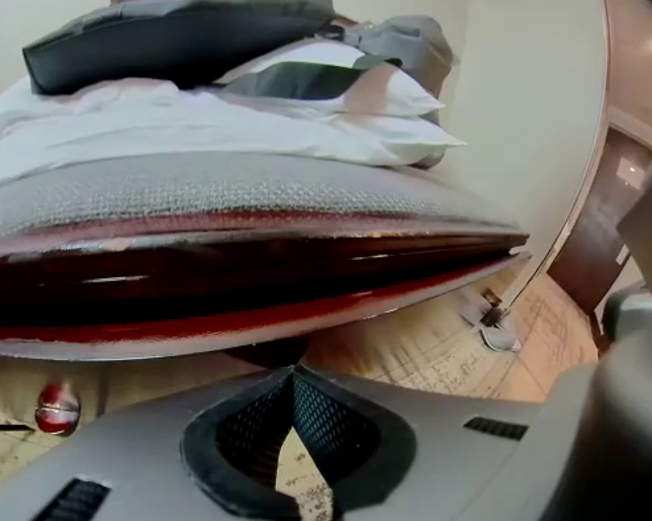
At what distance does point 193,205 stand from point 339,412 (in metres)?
0.110

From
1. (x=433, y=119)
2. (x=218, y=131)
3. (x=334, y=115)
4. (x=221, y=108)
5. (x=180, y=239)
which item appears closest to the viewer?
(x=180, y=239)

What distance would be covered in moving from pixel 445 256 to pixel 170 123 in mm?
258

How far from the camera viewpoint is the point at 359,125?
0.663 feet

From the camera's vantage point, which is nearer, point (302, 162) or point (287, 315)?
point (287, 315)

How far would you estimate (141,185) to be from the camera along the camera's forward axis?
0.236 feet

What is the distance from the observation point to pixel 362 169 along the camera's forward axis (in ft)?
0.615

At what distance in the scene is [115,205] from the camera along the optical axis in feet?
0.193

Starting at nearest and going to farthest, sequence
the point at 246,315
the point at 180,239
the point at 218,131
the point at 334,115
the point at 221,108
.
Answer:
the point at 180,239 < the point at 246,315 < the point at 218,131 < the point at 221,108 < the point at 334,115

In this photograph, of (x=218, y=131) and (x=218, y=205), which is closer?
(x=218, y=205)

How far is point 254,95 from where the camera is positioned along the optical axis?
0.546 ft

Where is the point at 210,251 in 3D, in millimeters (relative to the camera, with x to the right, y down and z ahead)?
(-45, -4, 70)

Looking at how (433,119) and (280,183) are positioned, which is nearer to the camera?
(280,183)

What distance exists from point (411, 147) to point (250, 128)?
0.179 meters

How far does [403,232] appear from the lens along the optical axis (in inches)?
4.72

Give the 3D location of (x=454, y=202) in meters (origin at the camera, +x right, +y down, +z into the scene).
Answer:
(0.144, -0.063, 0.206)

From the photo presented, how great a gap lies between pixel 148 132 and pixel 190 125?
0.035m

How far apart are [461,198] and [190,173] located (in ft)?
1.013

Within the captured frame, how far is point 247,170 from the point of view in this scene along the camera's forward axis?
0.111 m

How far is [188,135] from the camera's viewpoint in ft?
0.391

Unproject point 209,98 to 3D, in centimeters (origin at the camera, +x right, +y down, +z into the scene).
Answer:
(-12.6, -19.3, 17.0)

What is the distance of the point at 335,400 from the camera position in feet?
0.237

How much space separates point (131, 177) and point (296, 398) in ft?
0.503
